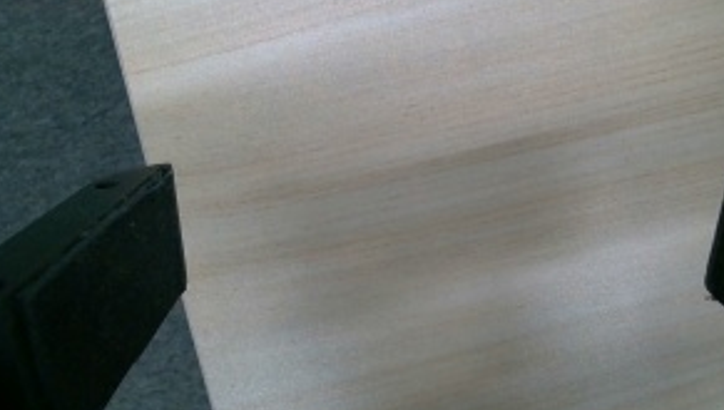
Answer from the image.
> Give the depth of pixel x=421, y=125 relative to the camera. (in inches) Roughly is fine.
5 in
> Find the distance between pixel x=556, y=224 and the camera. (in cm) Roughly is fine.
12 cm
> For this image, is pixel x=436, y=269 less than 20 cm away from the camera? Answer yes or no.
yes
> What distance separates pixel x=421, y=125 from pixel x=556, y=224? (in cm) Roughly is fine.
4 cm
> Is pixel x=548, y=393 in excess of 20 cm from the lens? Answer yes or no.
no
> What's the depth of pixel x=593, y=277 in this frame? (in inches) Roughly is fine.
5 in
